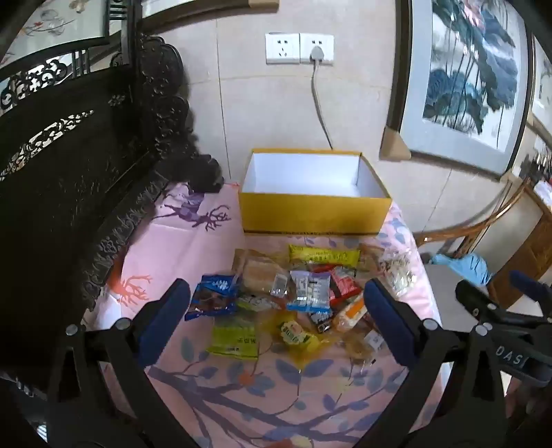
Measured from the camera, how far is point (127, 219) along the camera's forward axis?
1.367 ft

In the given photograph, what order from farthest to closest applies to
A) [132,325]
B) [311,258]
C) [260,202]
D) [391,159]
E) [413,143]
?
[391,159]
[413,143]
[260,202]
[311,258]
[132,325]

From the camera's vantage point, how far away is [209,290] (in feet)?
1.105

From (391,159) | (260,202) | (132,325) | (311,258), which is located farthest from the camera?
(391,159)

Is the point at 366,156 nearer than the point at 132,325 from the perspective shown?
No

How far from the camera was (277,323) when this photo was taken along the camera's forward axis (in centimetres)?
30.4

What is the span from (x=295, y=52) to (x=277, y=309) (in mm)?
572

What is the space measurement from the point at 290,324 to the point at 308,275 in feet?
0.301

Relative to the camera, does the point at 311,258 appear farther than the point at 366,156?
No

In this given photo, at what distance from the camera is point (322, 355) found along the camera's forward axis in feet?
0.937

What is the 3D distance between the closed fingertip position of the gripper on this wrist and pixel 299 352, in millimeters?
210

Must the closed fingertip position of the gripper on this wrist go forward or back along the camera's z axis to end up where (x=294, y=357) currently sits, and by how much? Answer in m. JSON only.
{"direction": "forward", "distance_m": 0.152}

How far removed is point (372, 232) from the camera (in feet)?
1.545

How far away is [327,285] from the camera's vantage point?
0.337 meters

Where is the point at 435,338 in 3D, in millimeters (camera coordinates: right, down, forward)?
(60, 44, 53)

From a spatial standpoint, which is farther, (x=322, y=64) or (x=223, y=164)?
(x=223, y=164)

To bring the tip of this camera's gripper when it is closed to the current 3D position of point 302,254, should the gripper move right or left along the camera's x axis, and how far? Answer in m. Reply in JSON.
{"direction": "right", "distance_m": 0.049}

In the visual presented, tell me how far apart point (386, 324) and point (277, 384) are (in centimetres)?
27.0

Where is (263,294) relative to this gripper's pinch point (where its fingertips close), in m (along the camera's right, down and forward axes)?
(-0.019, 0.084, 0.195)

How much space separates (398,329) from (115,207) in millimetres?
546

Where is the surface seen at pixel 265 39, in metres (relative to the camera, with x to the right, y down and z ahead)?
(-0.025, -0.454, 0.387)

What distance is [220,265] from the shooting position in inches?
16.78

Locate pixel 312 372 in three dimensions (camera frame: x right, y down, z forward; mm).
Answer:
(59, 239, 265)

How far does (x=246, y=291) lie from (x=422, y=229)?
31.98 inches

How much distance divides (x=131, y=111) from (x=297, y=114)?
1.481 ft

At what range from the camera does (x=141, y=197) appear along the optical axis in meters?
0.476

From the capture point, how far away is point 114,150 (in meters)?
0.377
